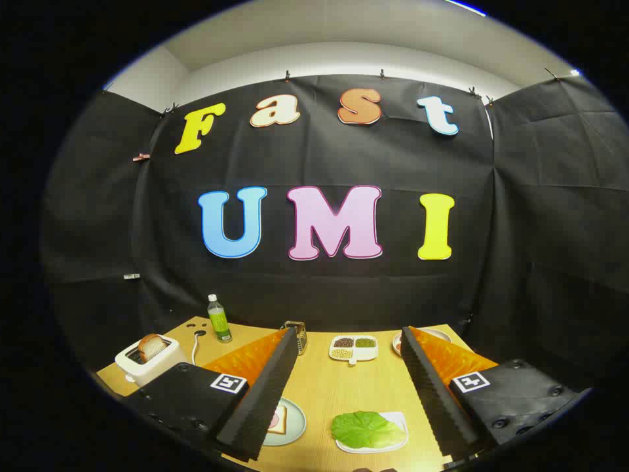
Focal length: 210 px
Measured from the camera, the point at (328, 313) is 0.838 m away.
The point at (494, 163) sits 0.713 m from the camera.
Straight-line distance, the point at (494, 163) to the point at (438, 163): 0.342 m.
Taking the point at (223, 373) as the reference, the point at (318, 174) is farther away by 0.742 m.
